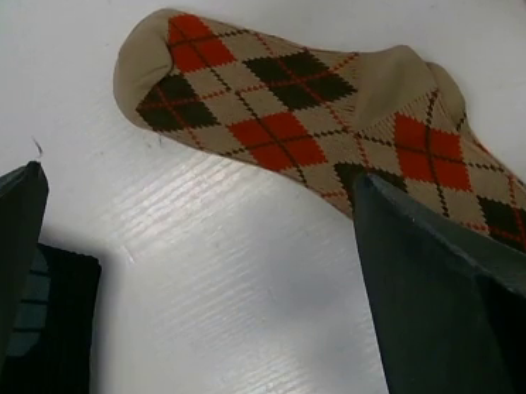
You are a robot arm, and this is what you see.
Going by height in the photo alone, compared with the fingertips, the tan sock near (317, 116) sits higher.
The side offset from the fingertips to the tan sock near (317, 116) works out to 5.8 centimeters right.
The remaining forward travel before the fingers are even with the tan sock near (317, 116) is 11.4 centimeters.
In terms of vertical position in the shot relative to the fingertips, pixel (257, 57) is further up.
